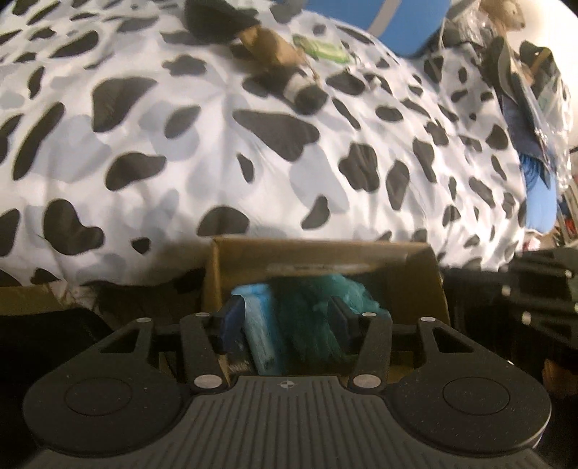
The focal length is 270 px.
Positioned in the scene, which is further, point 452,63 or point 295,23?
point 452,63

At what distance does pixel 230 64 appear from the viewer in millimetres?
310

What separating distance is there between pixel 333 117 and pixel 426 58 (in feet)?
1.69

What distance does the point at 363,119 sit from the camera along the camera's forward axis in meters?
0.37

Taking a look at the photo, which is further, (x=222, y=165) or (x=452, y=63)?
(x=452, y=63)

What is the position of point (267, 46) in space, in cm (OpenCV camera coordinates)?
(-2.5, -24.8, 27.6)

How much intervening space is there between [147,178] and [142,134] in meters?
0.05

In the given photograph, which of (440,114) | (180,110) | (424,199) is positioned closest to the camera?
(180,110)

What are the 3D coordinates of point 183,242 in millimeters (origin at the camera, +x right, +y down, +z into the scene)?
(-99, 1, 246)

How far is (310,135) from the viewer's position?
0.31 m

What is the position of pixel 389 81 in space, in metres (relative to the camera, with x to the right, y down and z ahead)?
(0.217, -0.338, 0.464)

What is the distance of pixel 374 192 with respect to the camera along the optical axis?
0.33m

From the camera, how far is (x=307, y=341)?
0.30m

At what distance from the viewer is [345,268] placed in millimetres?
311

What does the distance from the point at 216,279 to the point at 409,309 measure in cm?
25.6

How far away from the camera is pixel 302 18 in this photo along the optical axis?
17.70 inches

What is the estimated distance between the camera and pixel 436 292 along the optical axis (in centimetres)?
28.9

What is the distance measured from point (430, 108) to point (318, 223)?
470 mm

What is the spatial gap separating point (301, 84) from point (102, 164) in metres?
0.25

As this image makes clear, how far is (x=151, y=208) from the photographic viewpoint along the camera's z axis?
222 mm

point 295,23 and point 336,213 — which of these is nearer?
point 336,213

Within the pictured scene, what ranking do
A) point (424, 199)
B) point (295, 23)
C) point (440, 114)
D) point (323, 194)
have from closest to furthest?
point (323, 194) → point (424, 199) → point (295, 23) → point (440, 114)

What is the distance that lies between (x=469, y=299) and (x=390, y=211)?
19.1 centimetres
